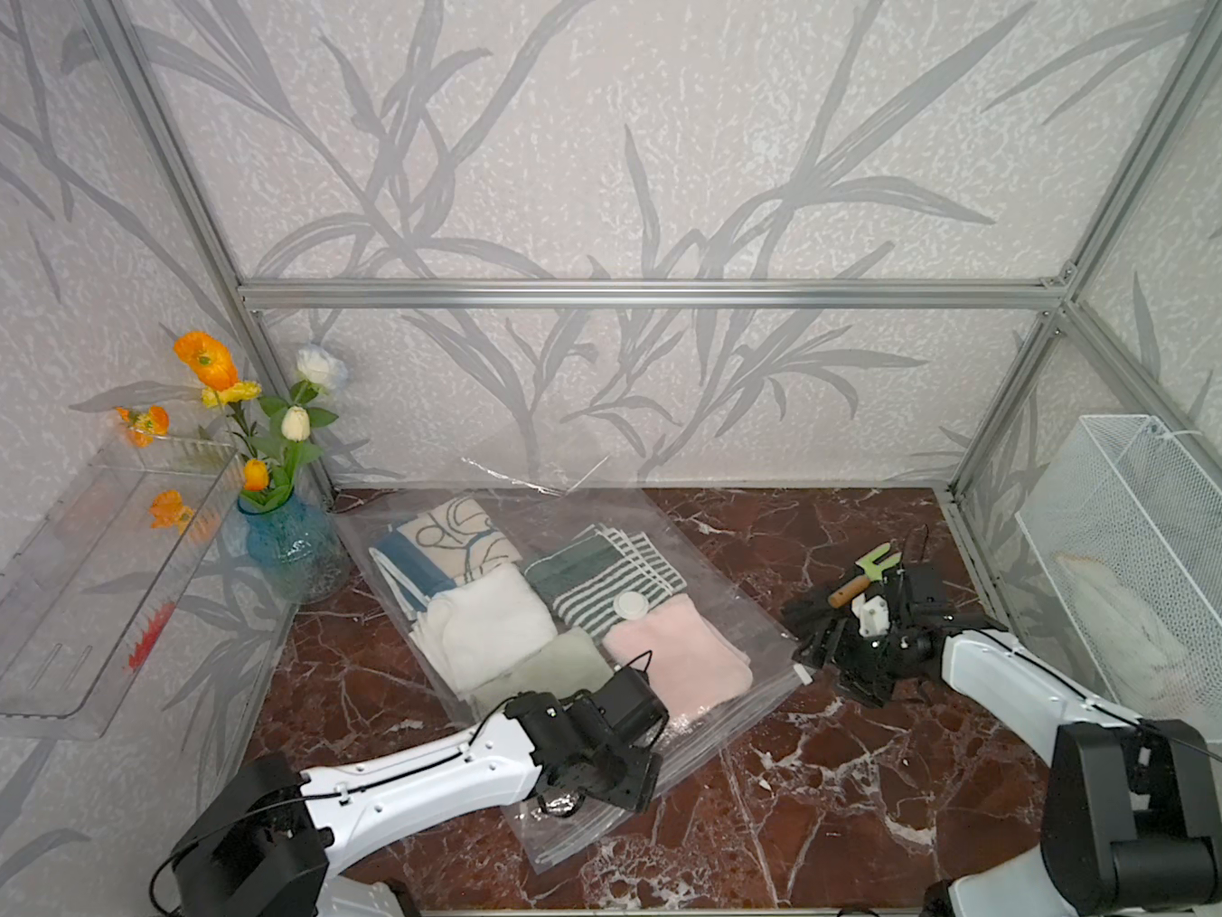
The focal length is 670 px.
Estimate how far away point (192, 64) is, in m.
0.759
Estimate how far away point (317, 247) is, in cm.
92.6
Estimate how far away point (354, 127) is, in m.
0.815
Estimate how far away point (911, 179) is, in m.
0.866
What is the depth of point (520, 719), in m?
0.572
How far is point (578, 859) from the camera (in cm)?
81.4
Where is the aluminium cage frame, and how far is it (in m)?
(1051, 289), 0.952 m
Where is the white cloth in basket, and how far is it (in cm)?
(1147, 663), 74.6 cm
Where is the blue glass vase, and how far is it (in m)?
(295, 552), 0.991 m
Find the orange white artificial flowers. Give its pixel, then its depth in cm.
(287, 423), 90.2 cm
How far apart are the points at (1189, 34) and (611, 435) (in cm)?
87.3
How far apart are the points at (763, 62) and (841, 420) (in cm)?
58.0
